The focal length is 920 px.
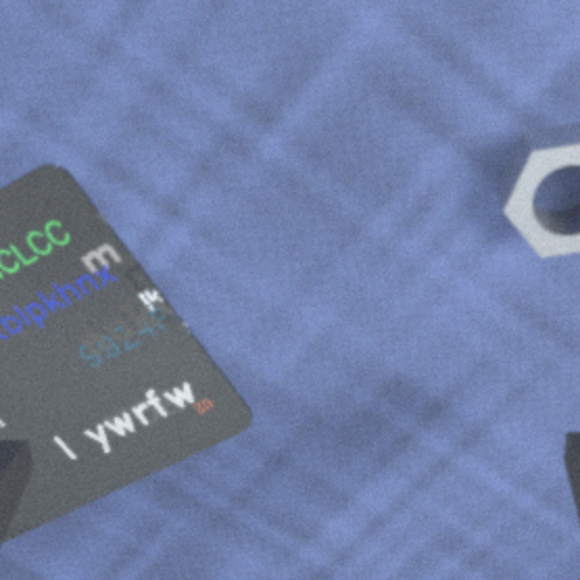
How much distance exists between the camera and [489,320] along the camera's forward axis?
144 millimetres

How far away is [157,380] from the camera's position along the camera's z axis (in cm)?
15.3

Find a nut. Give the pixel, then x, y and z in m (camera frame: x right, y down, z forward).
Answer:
[578,220], at (0.042, -0.010, 0.130)

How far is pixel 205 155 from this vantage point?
134 mm

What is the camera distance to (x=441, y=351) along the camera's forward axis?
0.483ft

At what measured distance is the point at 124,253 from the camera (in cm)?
14.2

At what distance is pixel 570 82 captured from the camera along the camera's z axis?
12.5cm
